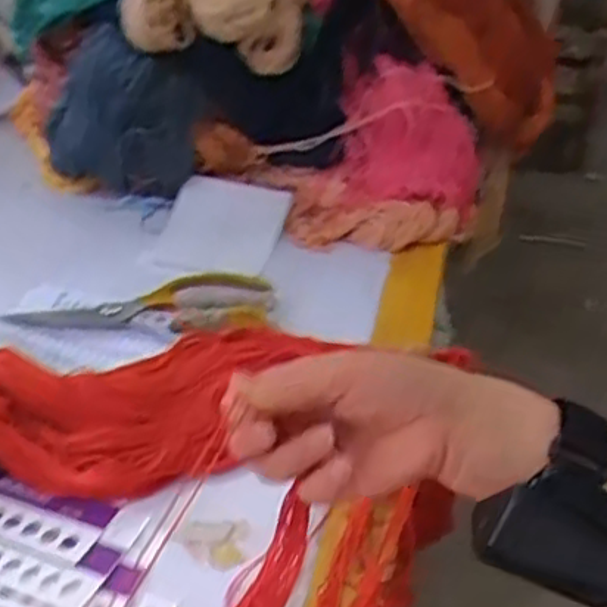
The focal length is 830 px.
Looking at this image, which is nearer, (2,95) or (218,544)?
(218,544)

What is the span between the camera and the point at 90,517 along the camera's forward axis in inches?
19.78

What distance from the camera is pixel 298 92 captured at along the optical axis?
0.88 meters

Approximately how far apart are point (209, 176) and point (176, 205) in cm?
4.4

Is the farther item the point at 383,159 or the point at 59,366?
the point at 383,159

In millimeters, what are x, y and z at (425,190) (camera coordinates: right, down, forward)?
(114, -105, 816)

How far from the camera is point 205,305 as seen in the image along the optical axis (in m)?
0.67

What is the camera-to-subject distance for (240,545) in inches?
18.95

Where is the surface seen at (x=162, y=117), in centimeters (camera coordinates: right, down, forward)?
(-13.3, -17.5, 79.4)

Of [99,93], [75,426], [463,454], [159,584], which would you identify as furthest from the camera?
[99,93]

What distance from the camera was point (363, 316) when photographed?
32.72 inches

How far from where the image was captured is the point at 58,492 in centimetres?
50.3

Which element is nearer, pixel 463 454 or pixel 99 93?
pixel 463 454

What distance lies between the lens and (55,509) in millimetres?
501

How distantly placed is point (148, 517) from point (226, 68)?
1.626ft

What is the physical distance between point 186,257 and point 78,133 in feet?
0.52

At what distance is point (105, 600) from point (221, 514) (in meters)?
0.10

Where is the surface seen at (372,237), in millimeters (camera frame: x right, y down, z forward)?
(63, -60, 797)

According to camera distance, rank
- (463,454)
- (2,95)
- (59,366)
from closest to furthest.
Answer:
(463,454) < (59,366) < (2,95)

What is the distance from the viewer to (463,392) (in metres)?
0.41

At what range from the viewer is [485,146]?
86.5cm

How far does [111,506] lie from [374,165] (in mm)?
439

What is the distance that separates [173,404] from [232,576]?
13.9 cm
